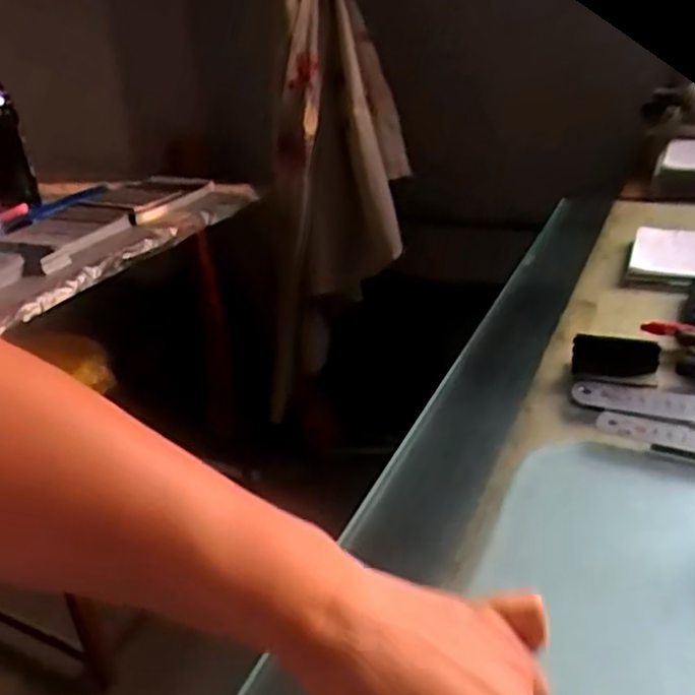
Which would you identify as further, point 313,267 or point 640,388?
point 313,267

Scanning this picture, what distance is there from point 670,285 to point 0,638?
1463 mm

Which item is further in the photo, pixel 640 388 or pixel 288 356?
pixel 288 356

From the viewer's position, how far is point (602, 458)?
1.794 ft

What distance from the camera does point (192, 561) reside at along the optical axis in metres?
0.265

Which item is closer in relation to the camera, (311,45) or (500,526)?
(500,526)

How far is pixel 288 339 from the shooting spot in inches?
69.63

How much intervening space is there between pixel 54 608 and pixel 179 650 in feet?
0.978

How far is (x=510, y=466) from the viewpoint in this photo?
550 mm

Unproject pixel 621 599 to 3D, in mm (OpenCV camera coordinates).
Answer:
(162, 150, 427)

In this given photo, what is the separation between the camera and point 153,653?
136.3cm

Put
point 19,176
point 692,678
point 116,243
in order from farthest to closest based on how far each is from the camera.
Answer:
point 19,176, point 116,243, point 692,678

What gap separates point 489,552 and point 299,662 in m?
0.218

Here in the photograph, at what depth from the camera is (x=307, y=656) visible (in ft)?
0.886

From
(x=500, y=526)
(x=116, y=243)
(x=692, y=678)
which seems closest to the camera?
(x=692, y=678)

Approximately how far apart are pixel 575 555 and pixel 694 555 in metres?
0.075

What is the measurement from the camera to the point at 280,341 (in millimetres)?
1765

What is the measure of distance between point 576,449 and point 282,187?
3.480 feet

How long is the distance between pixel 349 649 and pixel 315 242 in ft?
4.567

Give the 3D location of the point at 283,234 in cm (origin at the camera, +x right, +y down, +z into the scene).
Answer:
(-14.0, -24.9, 158.4)

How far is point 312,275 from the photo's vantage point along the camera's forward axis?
66.06 inches

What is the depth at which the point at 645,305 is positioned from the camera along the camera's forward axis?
81.0cm

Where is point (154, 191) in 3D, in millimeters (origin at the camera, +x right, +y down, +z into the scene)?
(-382, -310, 1430)
